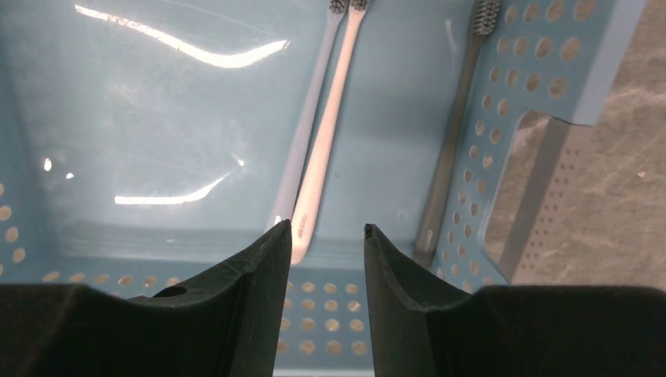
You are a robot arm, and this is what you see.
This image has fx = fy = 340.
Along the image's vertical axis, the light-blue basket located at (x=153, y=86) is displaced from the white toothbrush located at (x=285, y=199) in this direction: up.
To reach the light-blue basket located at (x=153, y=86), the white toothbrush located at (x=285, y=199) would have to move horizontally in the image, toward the left.
